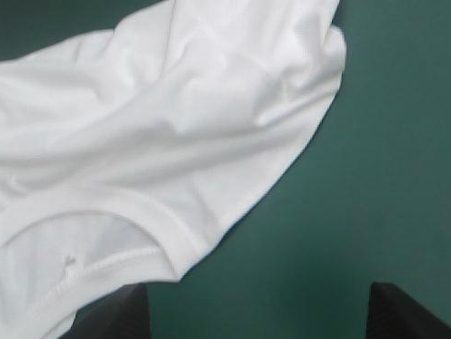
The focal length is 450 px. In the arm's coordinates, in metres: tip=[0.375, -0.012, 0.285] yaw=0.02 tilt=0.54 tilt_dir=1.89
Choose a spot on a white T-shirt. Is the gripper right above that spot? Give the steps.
White T-shirt: pixel (116, 148)
Spot straight below the gripper: (299, 287)
Gap right in the picture ≈ -0.139 m
Gap up in the picture ≈ 0.102 m
Picture right, in the arm's axes = (cos(yaw), sin(yaw)) = (cos(0.02), sin(0.02)) = (1.000, 0.020)
Picture up, in the arm's axes = (-sin(yaw), cos(yaw)) = (-0.020, 1.000)
Move = gap right * picture right + gap up * picture up = -0.139 * (1.000, 0.020) + 0.102 * (-0.020, 1.000) = (-0.141, 0.099) m
Target = tip + move = (0.375, -0.012) + (-0.141, 0.099) = (0.234, 0.087) m
Length of the move = sqrt((-0.141)^2 + 0.099^2) = 0.172 m
Lined up (within 0.02 m)? 0.172 >= 0.02, so no
